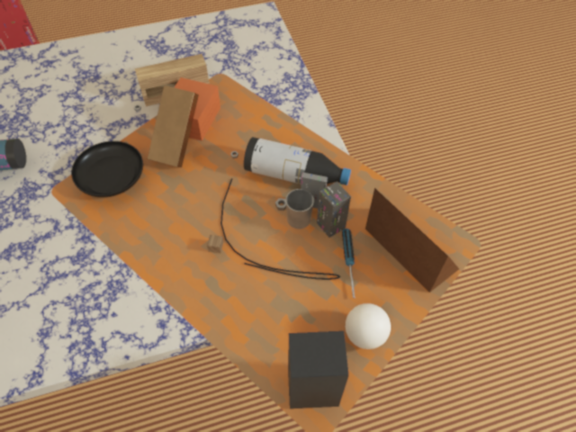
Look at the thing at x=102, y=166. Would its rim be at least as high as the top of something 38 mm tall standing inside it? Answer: No.
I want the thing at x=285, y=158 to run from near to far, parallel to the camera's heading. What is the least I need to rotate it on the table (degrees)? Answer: 74 degrees.
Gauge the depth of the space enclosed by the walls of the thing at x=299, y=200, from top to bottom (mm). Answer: 54 mm.
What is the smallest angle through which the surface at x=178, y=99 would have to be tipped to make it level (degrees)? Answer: 38 degrees.
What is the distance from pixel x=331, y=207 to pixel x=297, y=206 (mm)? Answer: 111 mm.
